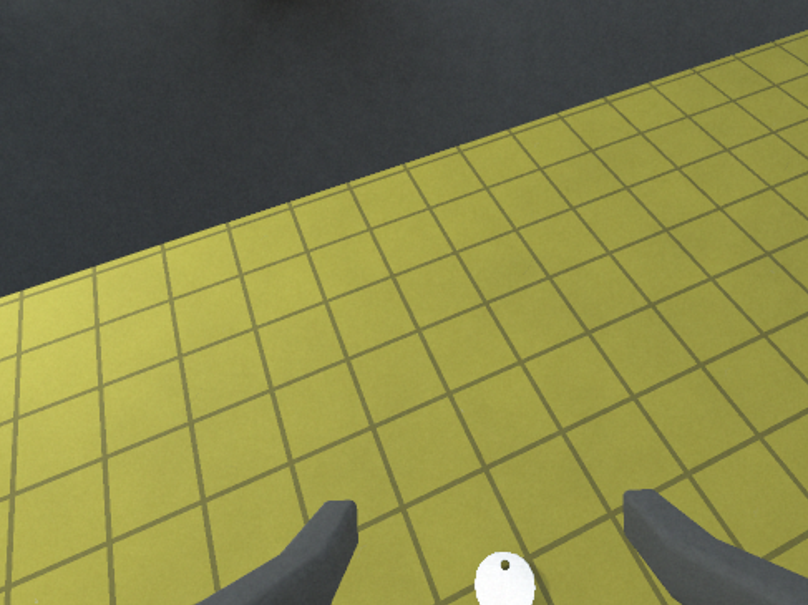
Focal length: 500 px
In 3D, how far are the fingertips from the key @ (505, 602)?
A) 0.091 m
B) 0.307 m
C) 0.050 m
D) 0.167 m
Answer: A) 0.091 m
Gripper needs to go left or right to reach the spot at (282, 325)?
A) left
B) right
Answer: A) left
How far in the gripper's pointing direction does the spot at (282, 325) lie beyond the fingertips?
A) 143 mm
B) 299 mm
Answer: A) 143 mm
